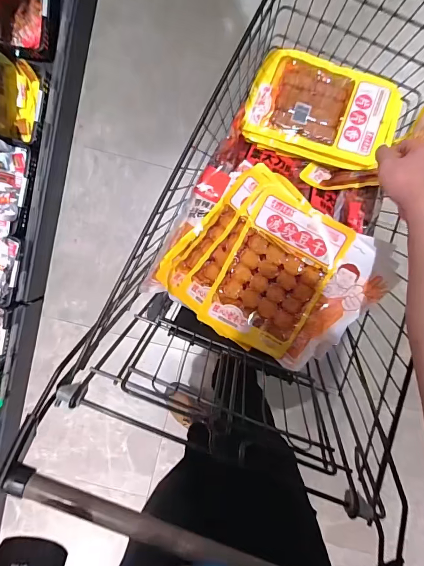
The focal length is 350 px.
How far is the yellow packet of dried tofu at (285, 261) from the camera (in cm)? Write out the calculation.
Endpoints: (306, 200), (225, 338)
Physical size ≈ 26.2 cm
Apparent size = sqrt((306 - 225)^2 + (338 - 200)^2) = 160 px
Distance from the camera = focal length * physical size / apparent size = 350 * 26.2 / 160 = 57.3 cm
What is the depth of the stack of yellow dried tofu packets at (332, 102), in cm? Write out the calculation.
Endpoints: (251, 88), (394, 136)
Physical size ≈ 27.4 cm
Apparent size = sqrt((394 - 251)^2 + (136 - 88)^2) = 151 px
Distance from the camera = focal length * physical size / apparent size = 350 * 27.4 / 151 = 63.5 cm
